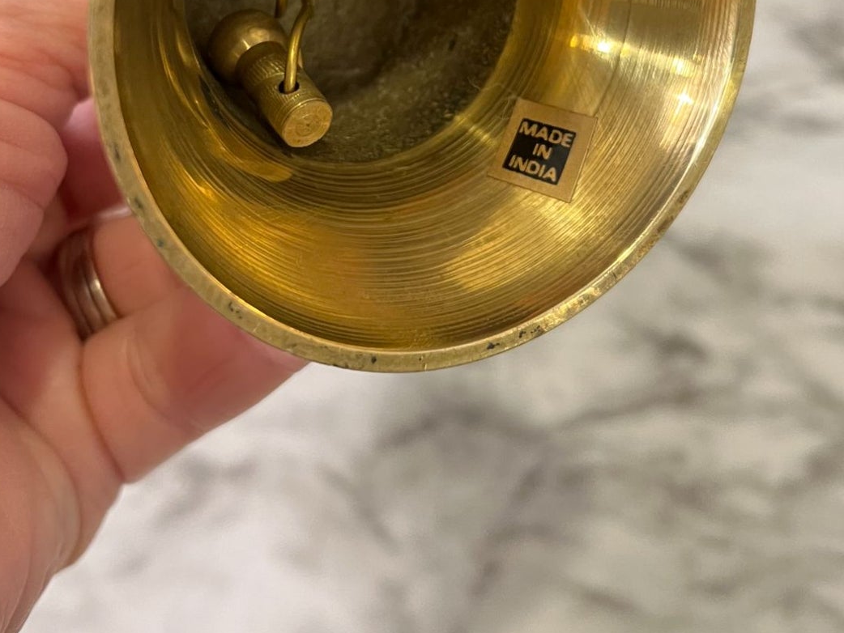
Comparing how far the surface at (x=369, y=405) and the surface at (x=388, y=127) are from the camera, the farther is the surface at (x=369, y=405).
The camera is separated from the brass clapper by 216 mm.
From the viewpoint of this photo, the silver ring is 246 mm away.
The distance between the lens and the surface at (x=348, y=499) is 264 mm.
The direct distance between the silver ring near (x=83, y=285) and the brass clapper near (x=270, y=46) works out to 51 mm.
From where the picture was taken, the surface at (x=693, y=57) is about 208 mm away.
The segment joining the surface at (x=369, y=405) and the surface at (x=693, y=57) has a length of 90 mm.
